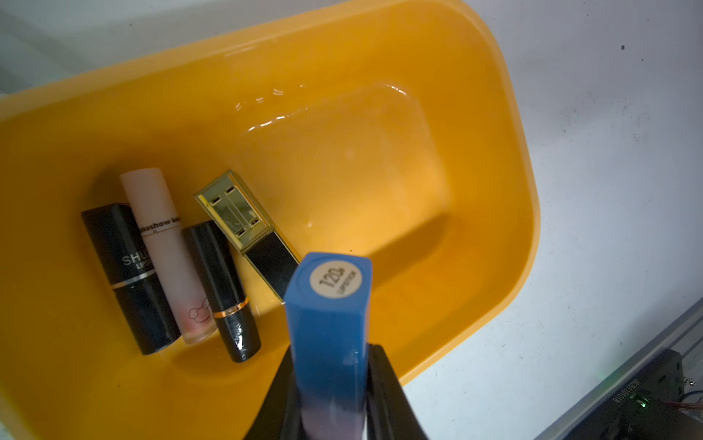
Query: If a sensor reports each object's distance from the lens in meters, which reading would be lower, the blue lipstick or the slim black tube seen at (222,285)?
Result: the blue lipstick
Query: Sorting objects by depth in ascending order, with depth measured from the camera, which comes last, the blue lipstick or the pale pink tube seen at (163,244)?
Result: the pale pink tube
Query: Would the blue lipstick have to move rightward in the image to sit directly above or below the fat black tube seen at (129,281)?
Result: no
Query: Which way would you flick the fat black tube seen at (129,281), right or left from the camera's view, to widen its gap to the blue lipstick?
Result: left
